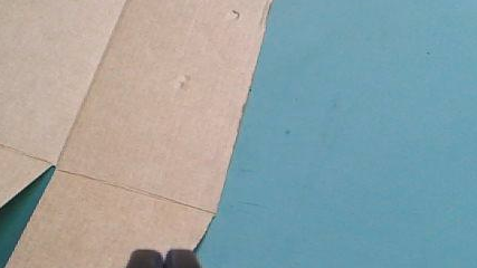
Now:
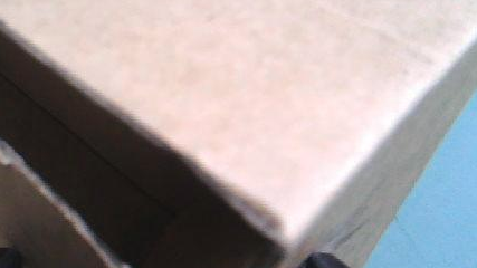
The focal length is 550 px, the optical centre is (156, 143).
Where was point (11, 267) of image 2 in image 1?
on the gripper
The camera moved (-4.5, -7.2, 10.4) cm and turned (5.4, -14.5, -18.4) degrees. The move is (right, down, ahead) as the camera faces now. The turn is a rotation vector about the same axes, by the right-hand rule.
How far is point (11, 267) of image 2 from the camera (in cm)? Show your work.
Same point in image 1: it moves with the camera, so can't triangulate
Depth by eye: about 11.0 cm
